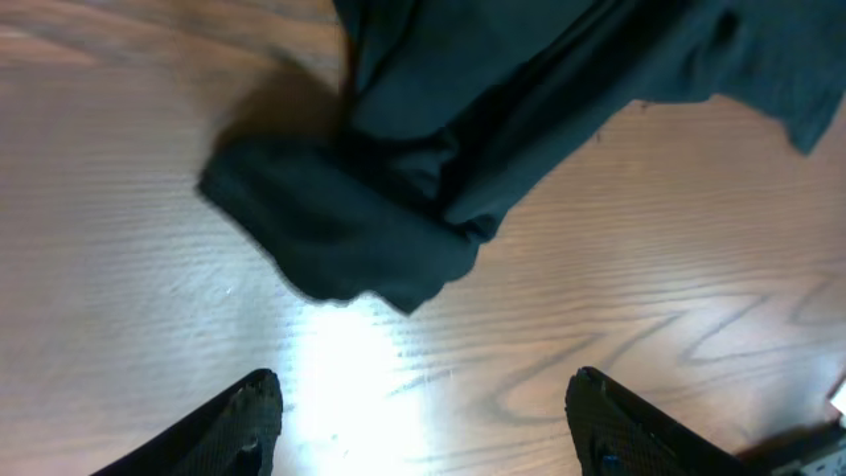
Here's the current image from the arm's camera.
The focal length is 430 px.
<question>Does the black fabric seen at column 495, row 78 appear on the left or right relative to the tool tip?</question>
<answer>right</answer>
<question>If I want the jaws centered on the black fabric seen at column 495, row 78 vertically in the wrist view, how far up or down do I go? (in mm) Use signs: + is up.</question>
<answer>50</answer>
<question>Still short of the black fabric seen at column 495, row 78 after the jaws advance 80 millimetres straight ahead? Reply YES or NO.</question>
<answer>YES</answer>
